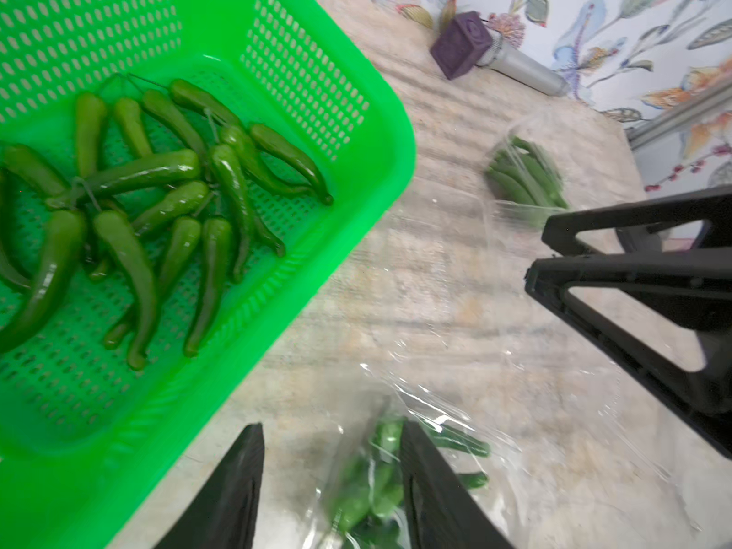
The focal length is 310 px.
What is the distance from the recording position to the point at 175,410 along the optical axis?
142mm

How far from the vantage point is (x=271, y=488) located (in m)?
0.233

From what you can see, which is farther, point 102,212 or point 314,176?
point 314,176

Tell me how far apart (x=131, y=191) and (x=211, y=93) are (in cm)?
12.6

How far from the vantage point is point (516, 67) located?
540 millimetres

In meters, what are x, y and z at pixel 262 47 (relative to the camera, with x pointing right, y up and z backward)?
(-0.099, 0.201, -0.277)

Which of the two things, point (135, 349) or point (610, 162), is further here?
point (610, 162)

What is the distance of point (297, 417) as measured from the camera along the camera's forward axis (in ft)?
0.834

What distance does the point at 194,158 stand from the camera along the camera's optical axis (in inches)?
8.72

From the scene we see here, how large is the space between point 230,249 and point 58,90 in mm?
166

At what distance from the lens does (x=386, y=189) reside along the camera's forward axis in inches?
9.35

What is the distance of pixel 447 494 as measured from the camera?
69 mm

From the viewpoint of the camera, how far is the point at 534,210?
0.432m

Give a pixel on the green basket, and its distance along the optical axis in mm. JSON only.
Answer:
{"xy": [394, 156], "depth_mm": 258}

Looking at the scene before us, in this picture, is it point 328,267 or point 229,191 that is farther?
point 229,191

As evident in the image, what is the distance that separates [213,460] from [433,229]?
31.1 cm

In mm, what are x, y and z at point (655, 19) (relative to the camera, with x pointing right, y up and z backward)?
(451, 376, -527)

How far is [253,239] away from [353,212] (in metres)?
0.089
